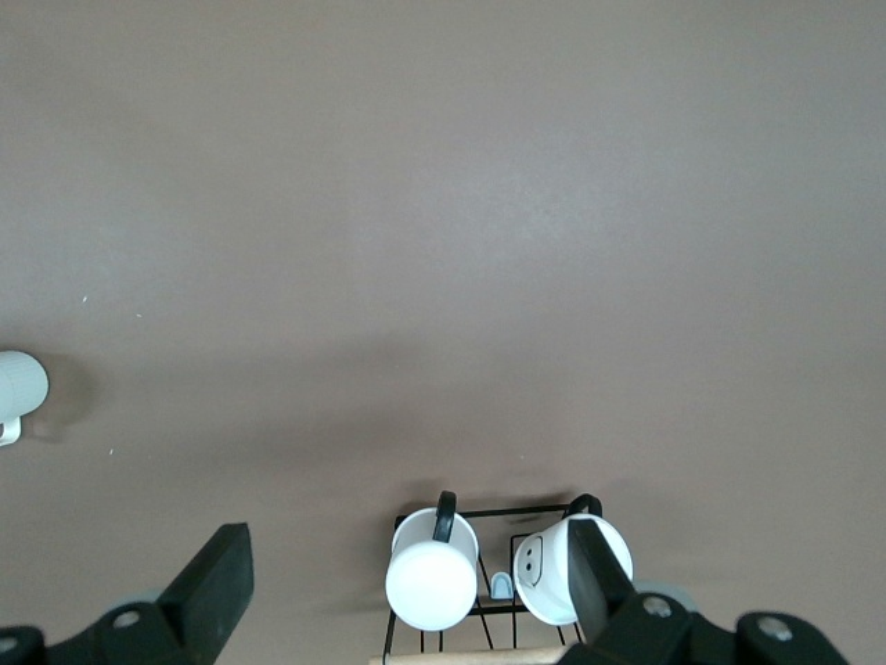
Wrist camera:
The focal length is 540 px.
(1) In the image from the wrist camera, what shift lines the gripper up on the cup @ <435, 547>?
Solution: Right 0.003 m and down 0.181 m
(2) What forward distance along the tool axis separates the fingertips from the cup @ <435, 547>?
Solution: About 0.325 m
